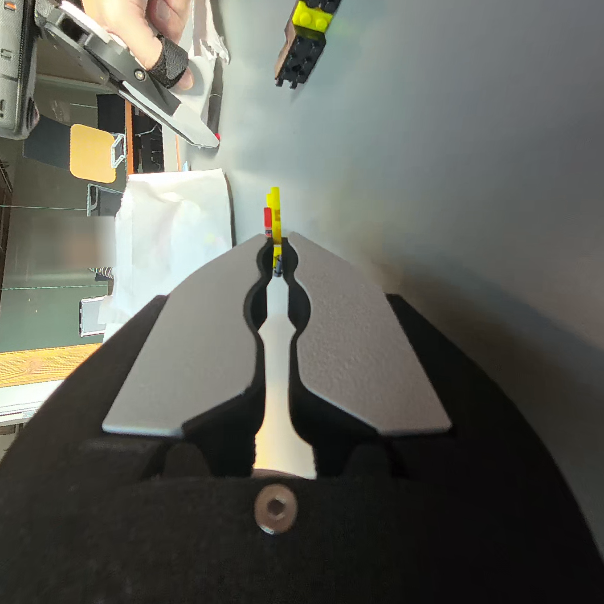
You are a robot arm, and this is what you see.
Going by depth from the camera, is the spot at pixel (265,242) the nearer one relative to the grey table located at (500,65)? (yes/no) No.
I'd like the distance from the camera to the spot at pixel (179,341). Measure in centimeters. About 8.1cm.
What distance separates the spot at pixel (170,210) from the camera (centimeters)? About 25.7cm.
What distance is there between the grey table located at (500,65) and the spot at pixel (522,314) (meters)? About 0.060m.
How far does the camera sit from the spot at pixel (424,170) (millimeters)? About 107mm.
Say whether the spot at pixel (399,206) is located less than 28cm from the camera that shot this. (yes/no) Yes.
